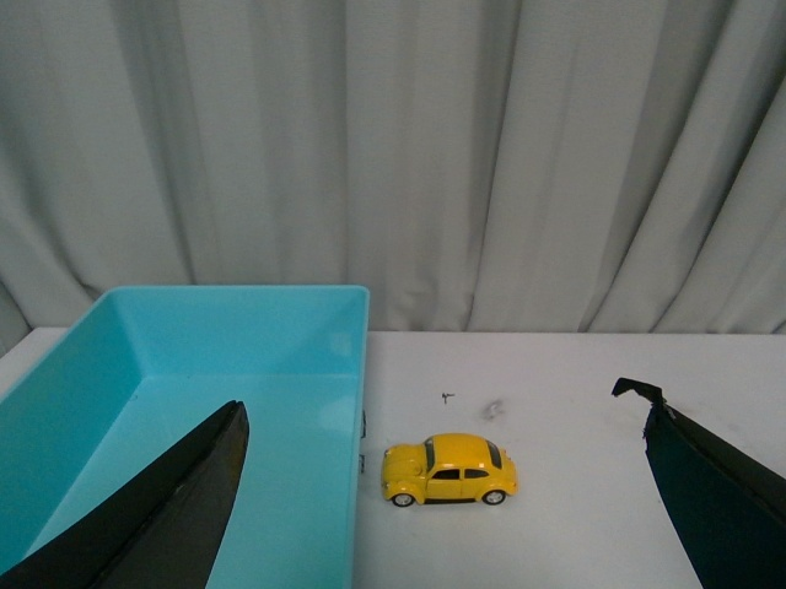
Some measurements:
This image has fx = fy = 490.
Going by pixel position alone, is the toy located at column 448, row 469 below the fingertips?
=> yes
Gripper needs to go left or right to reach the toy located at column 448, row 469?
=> right
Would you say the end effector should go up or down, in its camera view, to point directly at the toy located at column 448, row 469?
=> down
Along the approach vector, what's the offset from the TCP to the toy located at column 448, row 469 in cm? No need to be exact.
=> approximately 17 cm
